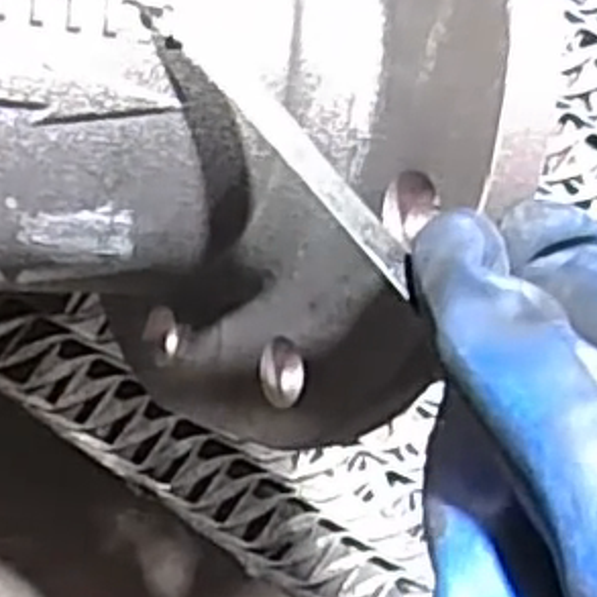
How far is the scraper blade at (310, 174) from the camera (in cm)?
23.7
